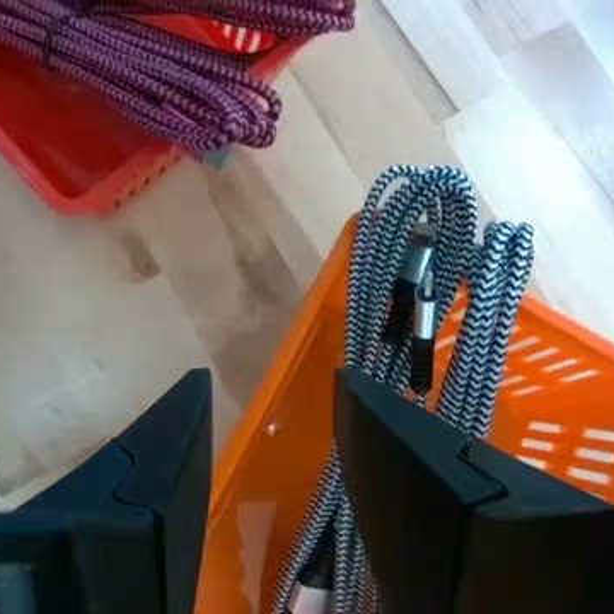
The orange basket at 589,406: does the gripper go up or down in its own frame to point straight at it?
down

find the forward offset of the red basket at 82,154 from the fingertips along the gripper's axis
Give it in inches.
4.9 in

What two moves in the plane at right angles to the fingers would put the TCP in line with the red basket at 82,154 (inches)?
2.7 in to the left, then 1.4 in up

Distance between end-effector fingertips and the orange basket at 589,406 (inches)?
5.1 in

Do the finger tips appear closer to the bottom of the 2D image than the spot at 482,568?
no

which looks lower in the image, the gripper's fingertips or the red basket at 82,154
the gripper's fingertips

